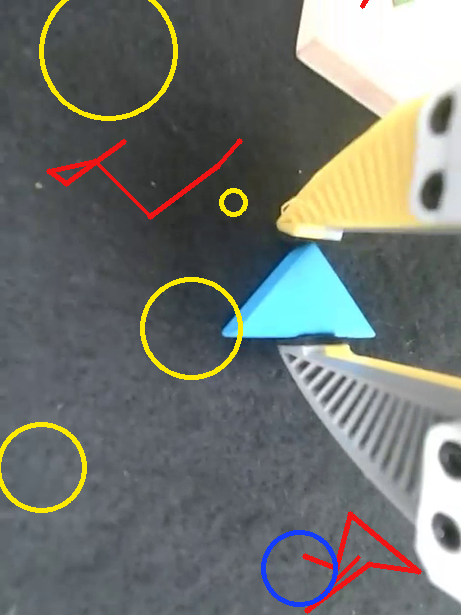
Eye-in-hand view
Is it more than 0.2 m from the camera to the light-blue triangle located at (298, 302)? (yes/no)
no
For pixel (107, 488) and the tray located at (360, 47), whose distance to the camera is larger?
tray located at (360, 47)
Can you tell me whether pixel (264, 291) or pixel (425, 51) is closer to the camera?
pixel (264, 291)
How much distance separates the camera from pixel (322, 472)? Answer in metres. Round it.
0.11
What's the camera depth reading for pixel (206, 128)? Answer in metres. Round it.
0.09
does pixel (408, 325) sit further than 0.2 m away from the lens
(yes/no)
no
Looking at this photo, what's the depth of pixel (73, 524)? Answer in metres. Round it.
0.08
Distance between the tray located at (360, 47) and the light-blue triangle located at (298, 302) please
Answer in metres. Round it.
0.07
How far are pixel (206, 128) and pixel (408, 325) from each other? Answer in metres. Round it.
0.08
